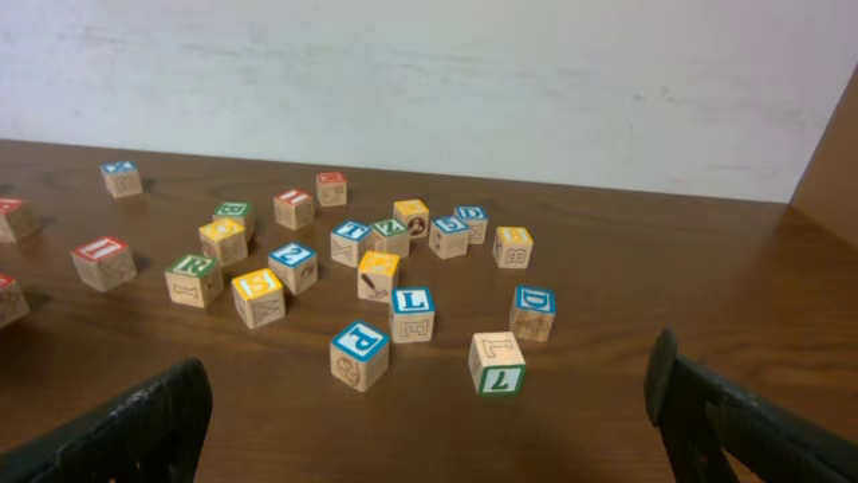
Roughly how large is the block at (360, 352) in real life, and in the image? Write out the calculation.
Real span ≈ 4.1 cm
Endpoints: (345, 382), (374, 327)
Apparent span = √((374 − 345)² + (382 − 327)²) = 62 px
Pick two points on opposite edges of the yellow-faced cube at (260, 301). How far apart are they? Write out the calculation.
Real span ≈ 4.1 cm
Endpoints: (251, 272), (268, 322)
Apparent span = √((268 − 251)² + (322 − 272)²) = 53 px
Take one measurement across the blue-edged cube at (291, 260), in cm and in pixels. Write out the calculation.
Real span ≈ 4.1 cm
Endpoints: (281, 247), (312, 284)
Apparent span = √((312 − 281)² + (284 − 247)²) = 48 px
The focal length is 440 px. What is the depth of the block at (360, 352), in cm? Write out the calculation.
Depth = focal length × real span ÷ apparent span = 440 × 4.1 ÷ 62 = 29.1 cm
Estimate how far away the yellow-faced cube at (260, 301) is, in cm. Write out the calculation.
Depth = focal length × real span ÷ apparent span = 440 × 4.1 ÷ 53 = 34.0 cm
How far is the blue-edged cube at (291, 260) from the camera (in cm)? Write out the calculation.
Depth = focal length × real span ÷ apparent span = 440 × 4.1 ÷ 48 = 37.6 cm
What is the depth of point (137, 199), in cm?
49.5
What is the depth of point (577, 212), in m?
0.556
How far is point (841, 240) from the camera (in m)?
0.547
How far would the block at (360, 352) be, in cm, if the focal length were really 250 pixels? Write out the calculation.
Depth = focal length × real span ÷ apparent span = 250 × 4.1 ÷ 62 = 16.5 cm
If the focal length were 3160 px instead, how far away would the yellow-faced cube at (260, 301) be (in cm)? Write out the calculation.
Depth = focal length × real span ÷ apparent span = 3160 × 4.1 ÷ 53 = 244.5 cm
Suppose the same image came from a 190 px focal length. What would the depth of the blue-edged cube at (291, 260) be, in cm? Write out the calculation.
Depth = focal length × real span ÷ apparent span = 190 × 4.1 ÷ 48 = 16.2 cm
